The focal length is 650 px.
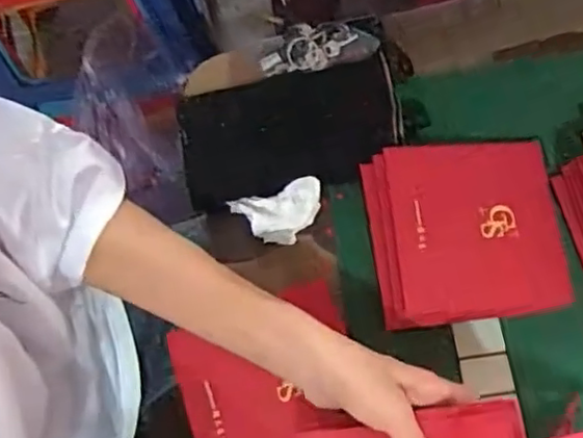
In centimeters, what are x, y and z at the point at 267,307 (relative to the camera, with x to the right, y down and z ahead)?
(-1.6, 5.9, 44.1)

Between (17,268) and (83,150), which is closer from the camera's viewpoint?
(17,268)

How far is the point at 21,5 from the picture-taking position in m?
0.77

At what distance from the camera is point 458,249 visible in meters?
0.53

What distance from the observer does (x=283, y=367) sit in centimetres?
44.3

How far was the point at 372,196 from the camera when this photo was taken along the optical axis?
0.55 metres

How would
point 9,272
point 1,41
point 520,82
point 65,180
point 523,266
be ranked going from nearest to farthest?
point 9,272, point 65,180, point 523,266, point 520,82, point 1,41

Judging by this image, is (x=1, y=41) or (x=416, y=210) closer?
(x=416, y=210)

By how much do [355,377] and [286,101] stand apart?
0.914 feet

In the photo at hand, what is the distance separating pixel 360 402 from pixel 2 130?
11.04 inches

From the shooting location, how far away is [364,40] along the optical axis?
0.60 m

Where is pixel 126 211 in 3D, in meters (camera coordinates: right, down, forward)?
(-0.119, -0.005, 0.471)

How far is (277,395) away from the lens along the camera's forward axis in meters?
0.52

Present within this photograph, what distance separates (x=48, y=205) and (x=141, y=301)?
0.09m

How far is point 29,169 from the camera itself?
421 mm

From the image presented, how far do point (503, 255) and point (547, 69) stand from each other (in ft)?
0.61

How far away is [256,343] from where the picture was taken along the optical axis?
1.463 ft

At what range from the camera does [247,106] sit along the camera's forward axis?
0.61 m

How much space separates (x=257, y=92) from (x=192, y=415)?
0.29 metres

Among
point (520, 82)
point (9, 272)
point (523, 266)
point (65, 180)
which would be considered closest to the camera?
point (9, 272)

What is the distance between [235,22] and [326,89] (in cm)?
66.7

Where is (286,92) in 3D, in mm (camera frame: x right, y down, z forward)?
(-5, -118, 603)

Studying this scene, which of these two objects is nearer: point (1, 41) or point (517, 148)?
point (517, 148)
